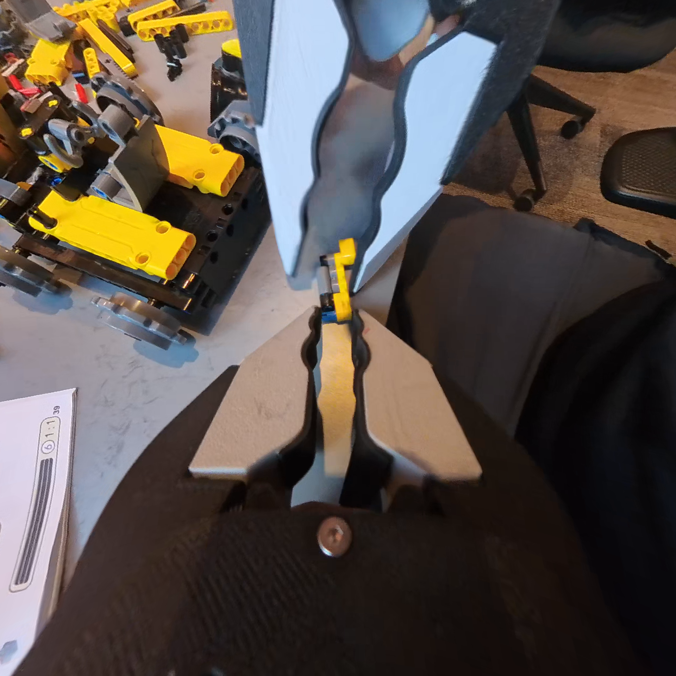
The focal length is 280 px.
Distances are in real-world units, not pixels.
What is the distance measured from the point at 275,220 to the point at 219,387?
0.264 ft

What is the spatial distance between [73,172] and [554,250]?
0.348m

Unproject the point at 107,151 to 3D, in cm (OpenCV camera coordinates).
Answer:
(-11.0, -8.9, 13.5)

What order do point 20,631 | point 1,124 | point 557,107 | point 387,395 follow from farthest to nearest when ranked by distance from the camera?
point 557,107
point 1,124
point 20,631
point 387,395

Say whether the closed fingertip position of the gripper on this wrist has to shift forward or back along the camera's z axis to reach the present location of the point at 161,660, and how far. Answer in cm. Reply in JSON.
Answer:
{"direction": "back", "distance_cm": 11.5}

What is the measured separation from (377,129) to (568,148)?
128.9 cm

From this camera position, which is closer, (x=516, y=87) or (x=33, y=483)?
(x=516, y=87)

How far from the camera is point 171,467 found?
6.4 centimetres

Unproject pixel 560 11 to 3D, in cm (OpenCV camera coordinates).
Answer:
(44.3, -65.1, 56.6)

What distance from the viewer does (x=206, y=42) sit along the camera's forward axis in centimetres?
21.9

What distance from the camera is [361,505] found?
0.132m

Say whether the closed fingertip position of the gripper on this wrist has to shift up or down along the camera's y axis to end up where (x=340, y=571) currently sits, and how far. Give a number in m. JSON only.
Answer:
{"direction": "down", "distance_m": 0.053}

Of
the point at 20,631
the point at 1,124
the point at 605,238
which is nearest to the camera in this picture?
the point at 20,631

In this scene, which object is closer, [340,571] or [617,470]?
[340,571]

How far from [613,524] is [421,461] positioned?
5.60 inches

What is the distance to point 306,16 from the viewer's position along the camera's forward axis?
86 millimetres

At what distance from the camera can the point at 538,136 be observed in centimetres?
104.5

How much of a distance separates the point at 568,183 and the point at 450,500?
4.405 ft

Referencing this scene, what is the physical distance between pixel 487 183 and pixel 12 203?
3.956ft

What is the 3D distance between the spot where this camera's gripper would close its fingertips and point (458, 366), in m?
0.153

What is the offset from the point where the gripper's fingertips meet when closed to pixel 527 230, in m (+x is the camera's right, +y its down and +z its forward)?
(0.185, -0.090, 0.124)

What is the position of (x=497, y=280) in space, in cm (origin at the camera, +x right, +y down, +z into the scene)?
(14.7, -5.3, 26.2)

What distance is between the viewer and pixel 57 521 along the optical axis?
0.127 meters

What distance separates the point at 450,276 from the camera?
0.268 m

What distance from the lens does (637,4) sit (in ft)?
1.771

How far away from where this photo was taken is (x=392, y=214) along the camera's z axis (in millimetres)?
121

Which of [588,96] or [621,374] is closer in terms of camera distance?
[621,374]
